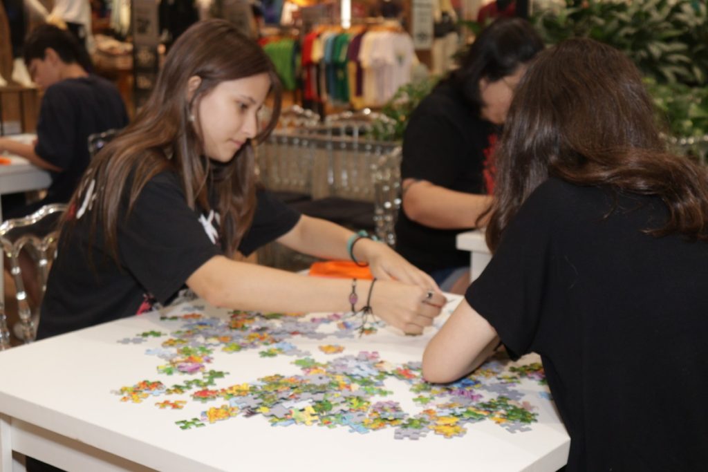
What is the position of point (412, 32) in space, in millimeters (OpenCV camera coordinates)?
(662, -2304, 10062)

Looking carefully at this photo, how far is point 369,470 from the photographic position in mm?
1454

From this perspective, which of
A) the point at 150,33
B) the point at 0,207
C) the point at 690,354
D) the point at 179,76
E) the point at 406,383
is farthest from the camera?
the point at 150,33

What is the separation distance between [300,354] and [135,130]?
2.70ft

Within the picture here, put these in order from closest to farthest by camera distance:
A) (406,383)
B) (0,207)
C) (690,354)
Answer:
1. (690,354)
2. (406,383)
3. (0,207)

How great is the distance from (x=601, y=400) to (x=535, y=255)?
0.93ft

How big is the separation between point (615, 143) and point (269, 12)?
9.93 meters

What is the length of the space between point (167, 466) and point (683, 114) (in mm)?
3782

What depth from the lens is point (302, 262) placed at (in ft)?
19.0

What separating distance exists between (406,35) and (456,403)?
8842 millimetres

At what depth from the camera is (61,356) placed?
202cm

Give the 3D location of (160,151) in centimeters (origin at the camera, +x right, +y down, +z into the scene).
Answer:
(-51, -22, 234)

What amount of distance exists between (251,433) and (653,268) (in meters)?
0.77

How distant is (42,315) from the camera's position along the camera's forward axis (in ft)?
8.34

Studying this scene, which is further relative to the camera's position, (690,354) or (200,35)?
(200,35)

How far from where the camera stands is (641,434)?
1.56 meters

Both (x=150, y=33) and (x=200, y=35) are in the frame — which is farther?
(x=150, y=33)

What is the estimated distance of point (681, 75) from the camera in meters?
5.92

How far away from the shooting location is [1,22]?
782cm

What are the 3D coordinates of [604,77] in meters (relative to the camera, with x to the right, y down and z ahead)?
(0.51, -0.32, 1.79)

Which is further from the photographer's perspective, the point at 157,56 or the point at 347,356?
the point at 157,56

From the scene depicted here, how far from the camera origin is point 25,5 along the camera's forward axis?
26.8 ft

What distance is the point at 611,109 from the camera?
1.76 metres
